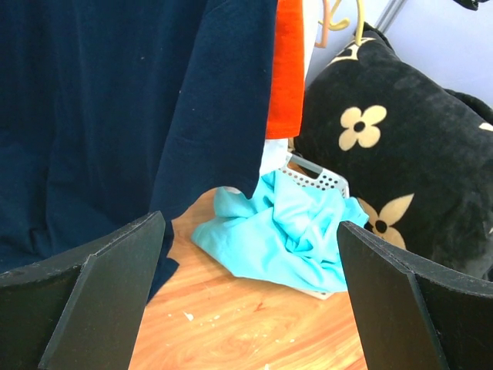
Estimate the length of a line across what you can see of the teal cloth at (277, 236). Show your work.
Physical size ≈ 18.0 cm
Opposite edges: (264, 280), (294, 181)
Size in the image = √((294 − 264)² + (280 − 181)²) = 103 px
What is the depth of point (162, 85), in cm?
27.8
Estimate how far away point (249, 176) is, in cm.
32.6
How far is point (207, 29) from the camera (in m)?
0.22
